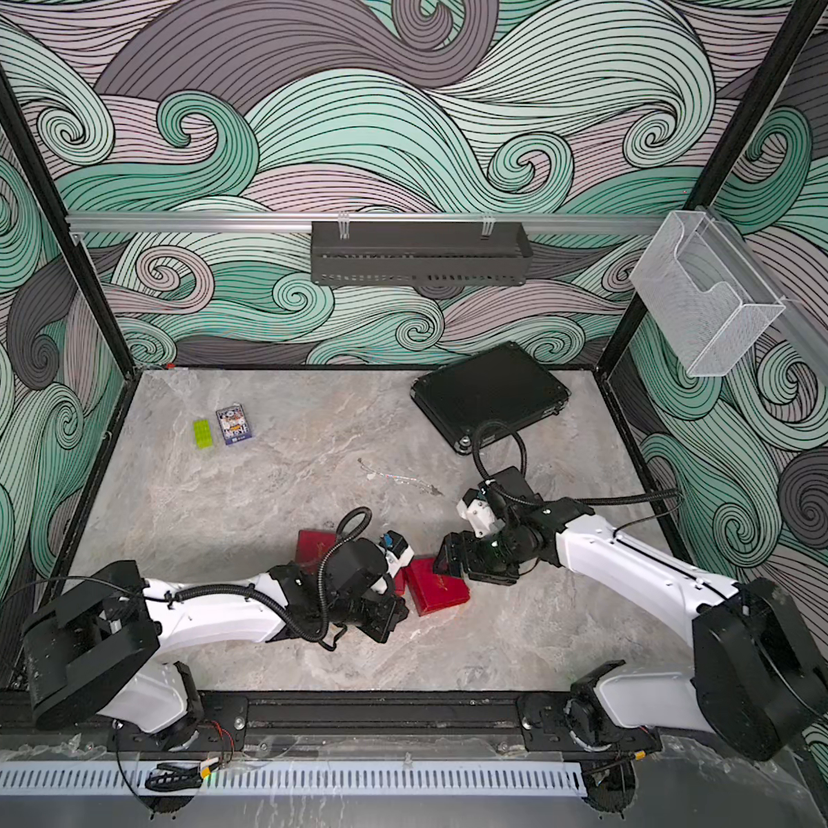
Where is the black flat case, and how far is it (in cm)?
(487, 390), 112.2 cm
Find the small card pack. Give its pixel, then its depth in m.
(234, 424), 1.104 m
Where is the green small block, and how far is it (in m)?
(203, 435), 1.087 m
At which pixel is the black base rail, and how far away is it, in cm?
(534, 722), 73.6 cm
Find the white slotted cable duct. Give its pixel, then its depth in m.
(408, 778), 0.709 m
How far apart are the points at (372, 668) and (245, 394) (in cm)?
65.3
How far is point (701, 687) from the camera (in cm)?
45.2
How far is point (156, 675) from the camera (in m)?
0.582
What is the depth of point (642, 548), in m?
0.538
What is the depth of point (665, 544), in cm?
94.3
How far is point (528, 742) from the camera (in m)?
0.731
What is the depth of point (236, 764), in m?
0.714
